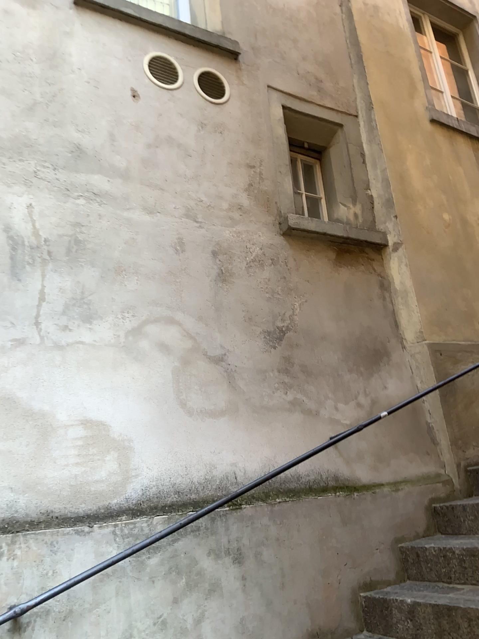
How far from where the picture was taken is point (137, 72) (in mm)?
3092

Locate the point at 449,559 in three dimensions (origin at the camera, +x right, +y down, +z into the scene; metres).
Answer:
(0.95, 1.09, 2.42)

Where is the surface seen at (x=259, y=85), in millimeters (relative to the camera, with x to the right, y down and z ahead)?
(127, -1562, 3582)

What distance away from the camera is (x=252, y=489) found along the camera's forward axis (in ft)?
7.97

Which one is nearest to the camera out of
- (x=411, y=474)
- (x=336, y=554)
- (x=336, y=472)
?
(x=336, y=554)

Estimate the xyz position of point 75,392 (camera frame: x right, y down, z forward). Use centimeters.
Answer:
(-71, 32, 230)

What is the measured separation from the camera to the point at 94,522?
2066mm

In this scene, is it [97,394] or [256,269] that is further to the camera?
[256,269]

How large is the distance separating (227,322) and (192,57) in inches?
67.9

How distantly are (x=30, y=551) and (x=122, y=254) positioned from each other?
55.4 inches

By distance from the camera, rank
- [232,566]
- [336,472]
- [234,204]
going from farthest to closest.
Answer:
[234,204], [336,472], [232,566]

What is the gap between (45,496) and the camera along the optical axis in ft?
6.72

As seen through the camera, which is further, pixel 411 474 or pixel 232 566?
pixel 411 474

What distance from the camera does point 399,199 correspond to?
12.1 feet

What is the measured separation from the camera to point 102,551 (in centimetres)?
202

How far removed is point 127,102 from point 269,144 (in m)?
0.95

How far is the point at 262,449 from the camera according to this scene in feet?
8.54

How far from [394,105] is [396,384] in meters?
2.23

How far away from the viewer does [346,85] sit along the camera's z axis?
13.3 ft

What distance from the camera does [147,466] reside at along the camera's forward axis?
230cm

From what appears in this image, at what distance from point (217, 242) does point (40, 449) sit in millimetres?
1476

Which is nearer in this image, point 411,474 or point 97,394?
point 97,394

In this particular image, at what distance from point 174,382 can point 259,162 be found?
1597 millimetres
